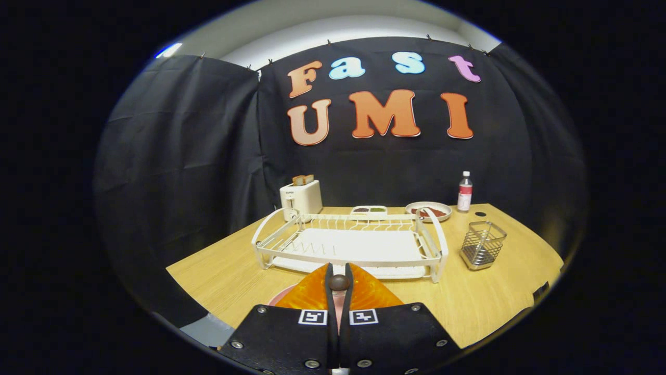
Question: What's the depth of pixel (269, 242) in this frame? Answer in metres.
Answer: 0.353 metres

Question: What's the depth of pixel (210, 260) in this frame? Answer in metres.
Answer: 0.344 metres

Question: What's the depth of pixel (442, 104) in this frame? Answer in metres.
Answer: 0.638 metres

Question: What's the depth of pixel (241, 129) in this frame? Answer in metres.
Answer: 0.809 metres

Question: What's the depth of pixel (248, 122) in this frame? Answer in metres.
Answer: 0.844 metres

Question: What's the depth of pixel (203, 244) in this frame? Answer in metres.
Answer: 0.620 metres

